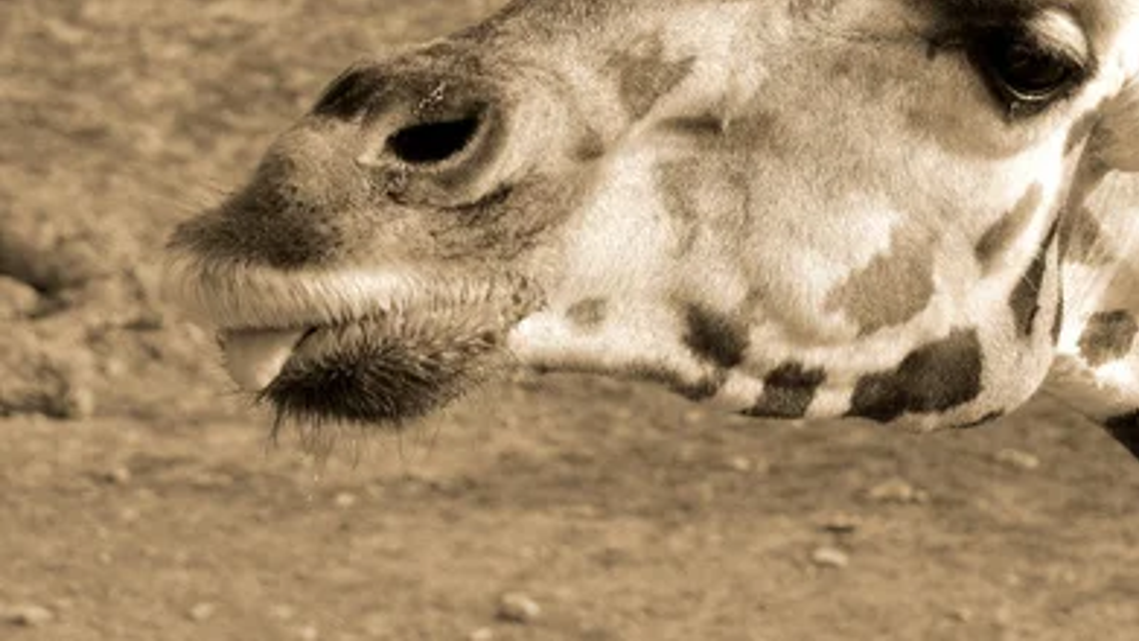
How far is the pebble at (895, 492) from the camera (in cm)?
857.0
